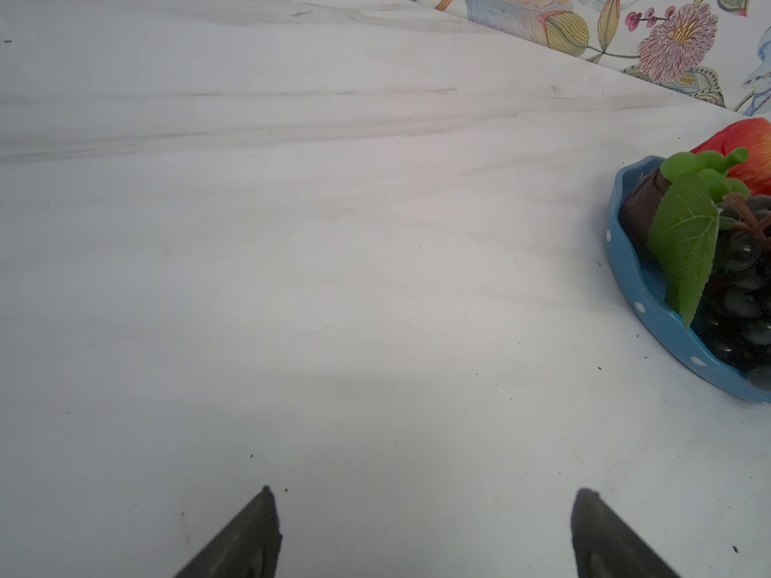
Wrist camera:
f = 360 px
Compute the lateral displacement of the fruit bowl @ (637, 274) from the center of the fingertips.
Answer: 0.127 m right.
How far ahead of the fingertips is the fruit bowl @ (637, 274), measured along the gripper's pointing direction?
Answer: Approximately 0.140 m.
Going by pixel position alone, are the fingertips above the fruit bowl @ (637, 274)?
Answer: No.
